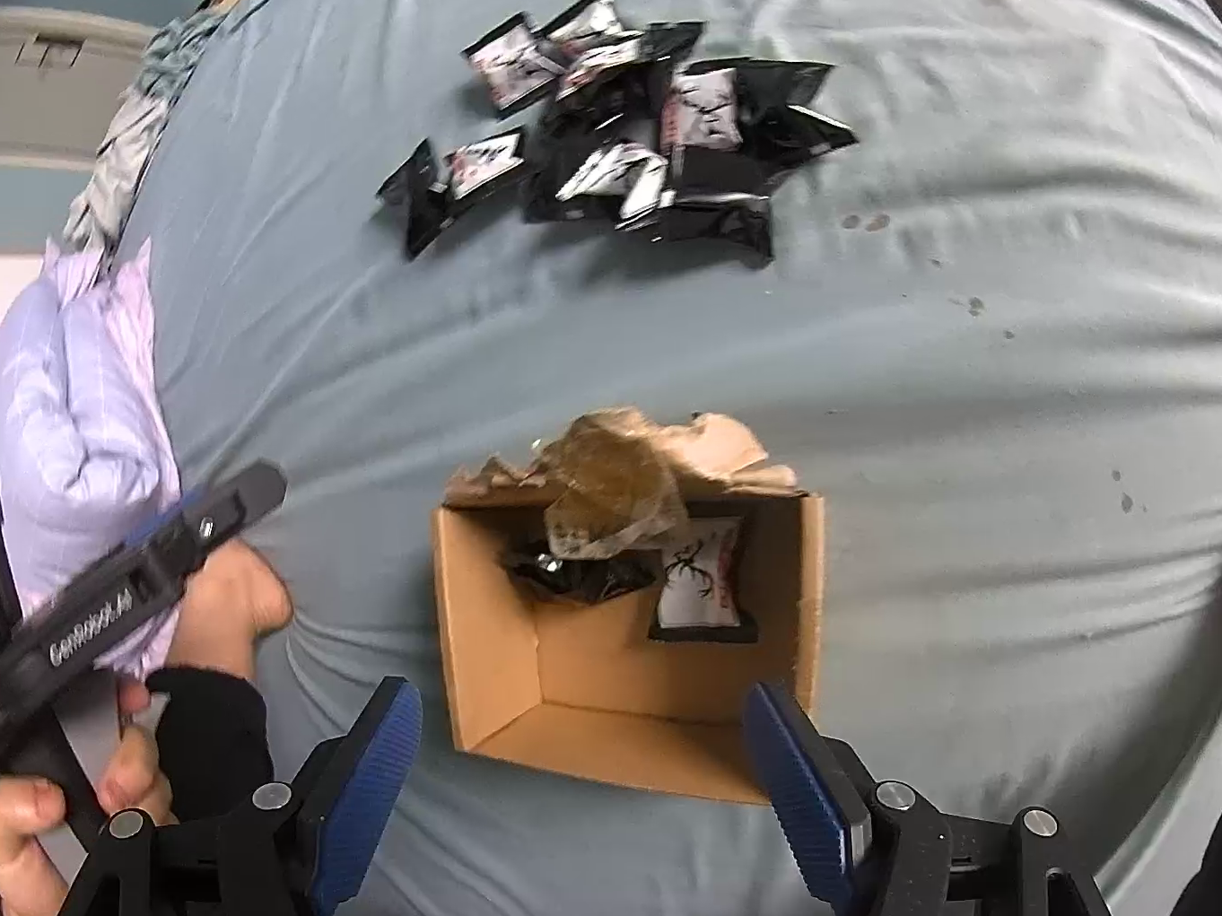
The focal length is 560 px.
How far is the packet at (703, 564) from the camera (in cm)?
27.8
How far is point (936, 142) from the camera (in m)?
0.18
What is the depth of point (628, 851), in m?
0.34
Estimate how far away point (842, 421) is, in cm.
24.4
